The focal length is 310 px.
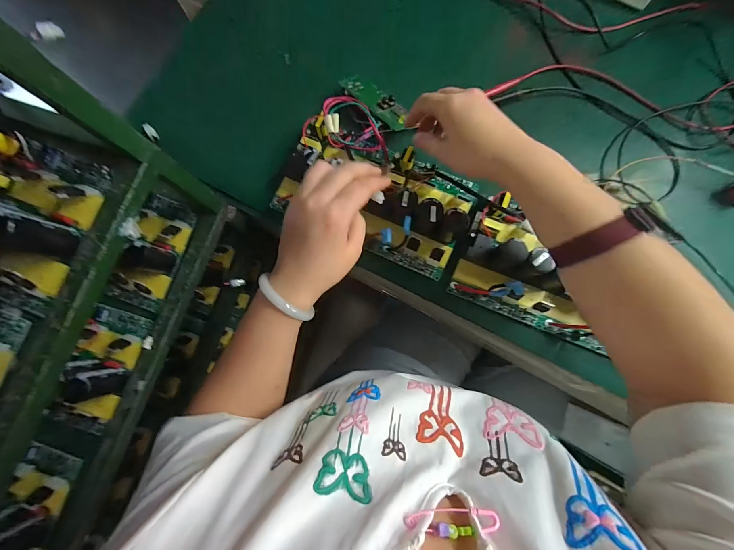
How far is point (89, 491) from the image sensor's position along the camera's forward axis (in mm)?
339

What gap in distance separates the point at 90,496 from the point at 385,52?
0.726m

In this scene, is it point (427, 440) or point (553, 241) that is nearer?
point (427, 440)

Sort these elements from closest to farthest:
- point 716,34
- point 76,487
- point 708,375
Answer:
point 708,375
point 76,487
point 716,34

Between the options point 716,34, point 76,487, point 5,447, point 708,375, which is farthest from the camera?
point 716,34

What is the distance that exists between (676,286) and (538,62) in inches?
15.86

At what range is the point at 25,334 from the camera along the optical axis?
25.7 centimetres

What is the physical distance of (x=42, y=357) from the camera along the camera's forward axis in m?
0.244

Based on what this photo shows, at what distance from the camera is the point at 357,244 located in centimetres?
30.0

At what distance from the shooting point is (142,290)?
370mm

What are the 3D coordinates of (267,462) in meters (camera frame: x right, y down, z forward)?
(-0.075, 0.142, 0.235)

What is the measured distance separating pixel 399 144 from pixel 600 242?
10.42 inches

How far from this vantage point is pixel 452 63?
51.3cm

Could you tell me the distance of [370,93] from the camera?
42.2cm

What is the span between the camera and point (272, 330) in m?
0.309

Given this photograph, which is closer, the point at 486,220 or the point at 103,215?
the point at 103,215

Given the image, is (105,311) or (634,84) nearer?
(105,311)

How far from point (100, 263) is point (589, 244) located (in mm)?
403

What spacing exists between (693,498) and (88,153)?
1.692 ft

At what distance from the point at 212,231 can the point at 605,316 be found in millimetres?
421

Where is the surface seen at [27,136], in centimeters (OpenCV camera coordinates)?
(-30.3, -12.4, 27.6)

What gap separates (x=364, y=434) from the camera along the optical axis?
236mm

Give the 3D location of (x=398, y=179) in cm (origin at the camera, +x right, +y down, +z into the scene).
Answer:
(4.1, -12.2, 39.6)
